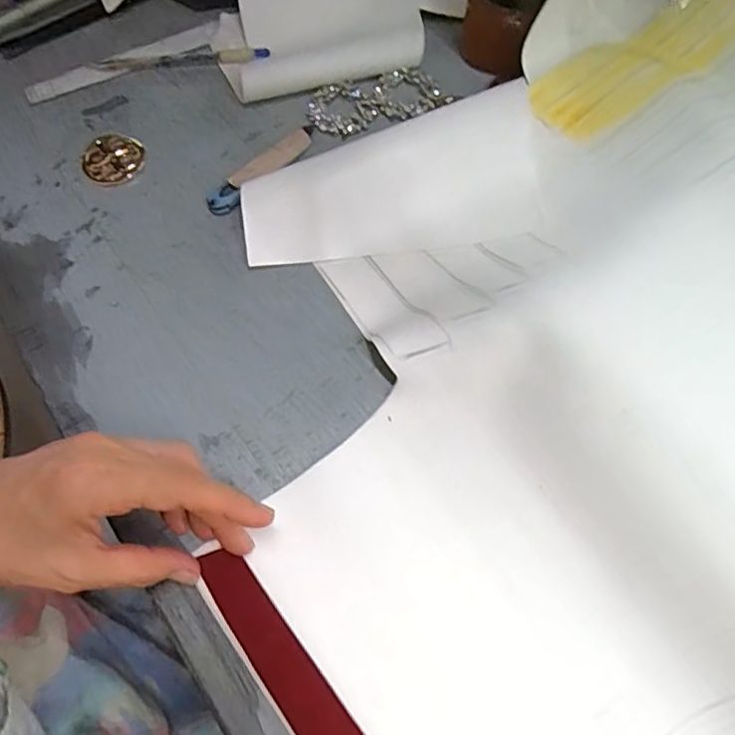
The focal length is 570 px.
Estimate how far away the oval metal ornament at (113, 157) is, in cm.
42.7
